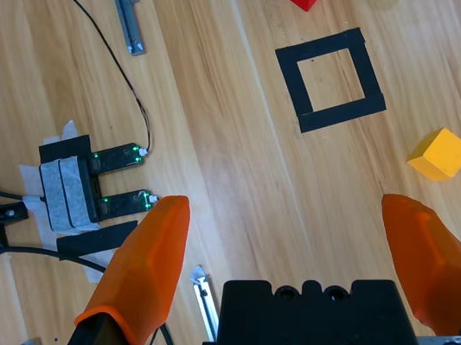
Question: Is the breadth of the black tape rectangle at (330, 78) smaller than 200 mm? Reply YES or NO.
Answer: YES

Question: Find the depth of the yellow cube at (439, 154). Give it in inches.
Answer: The camera is 13.5 in from the yellow cube at (439, 154).

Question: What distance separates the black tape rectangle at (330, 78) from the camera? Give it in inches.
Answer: The camera is 15.3 in from the black tape rectangle at (330, 78).

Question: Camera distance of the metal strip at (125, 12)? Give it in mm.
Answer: Roughly 372 mm from the viewpoint.

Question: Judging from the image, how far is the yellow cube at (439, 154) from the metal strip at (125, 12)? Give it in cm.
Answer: Roughly 37.0 cm in a straight line.

